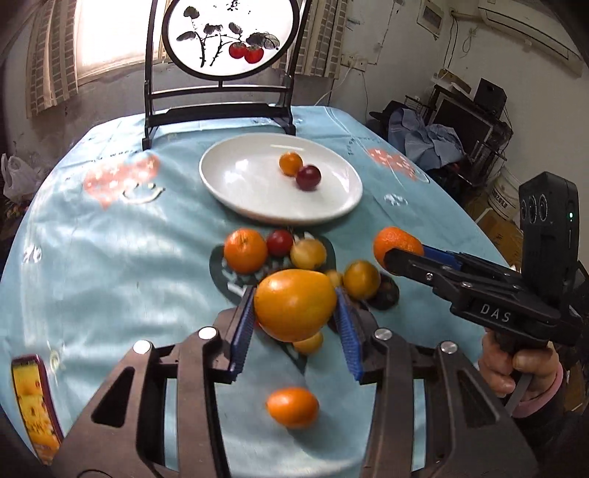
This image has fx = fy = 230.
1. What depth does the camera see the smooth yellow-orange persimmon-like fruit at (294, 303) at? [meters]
0.097 meters
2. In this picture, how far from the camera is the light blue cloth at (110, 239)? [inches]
8.5 inches
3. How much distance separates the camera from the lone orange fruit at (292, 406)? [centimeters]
12.7 centimeters
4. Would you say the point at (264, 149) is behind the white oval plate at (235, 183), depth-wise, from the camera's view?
Yes
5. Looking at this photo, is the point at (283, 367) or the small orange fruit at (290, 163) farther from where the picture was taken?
The small orange fruit at (290, 163)
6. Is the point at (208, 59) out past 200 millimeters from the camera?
Yes
